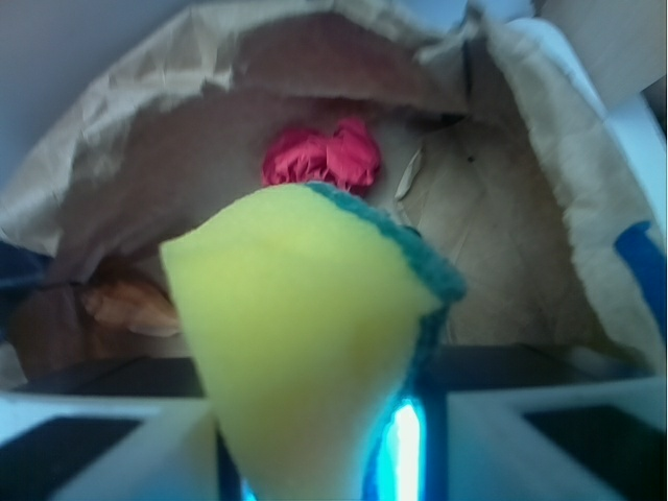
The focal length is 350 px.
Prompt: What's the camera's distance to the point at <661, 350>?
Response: ~7.6 centimetres

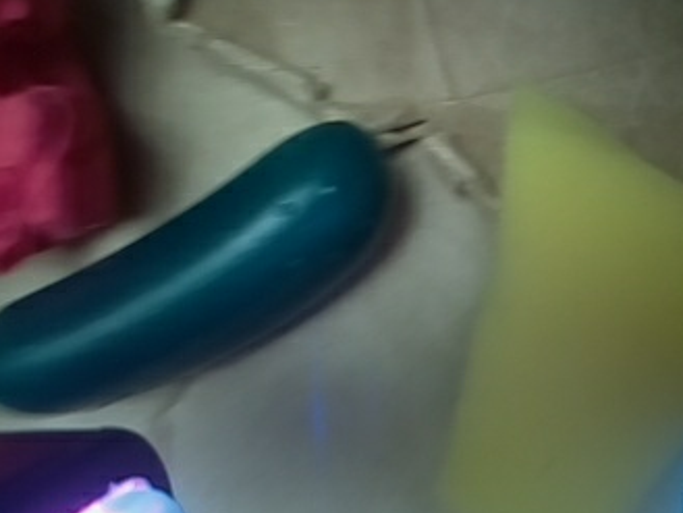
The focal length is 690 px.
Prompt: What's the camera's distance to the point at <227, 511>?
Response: ~12.2 centimetres

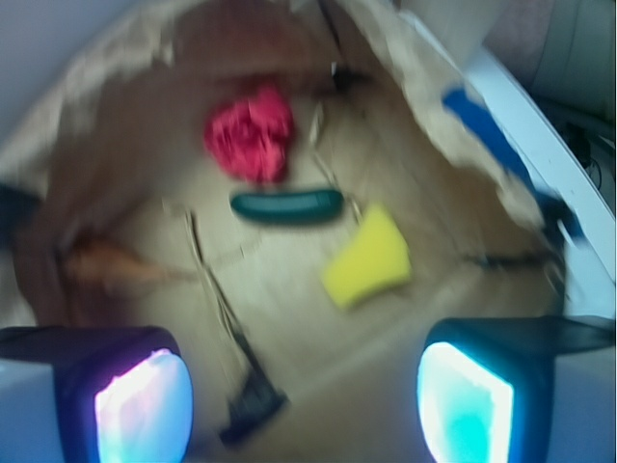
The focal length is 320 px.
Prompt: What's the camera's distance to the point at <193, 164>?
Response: ~23.3 centimetres

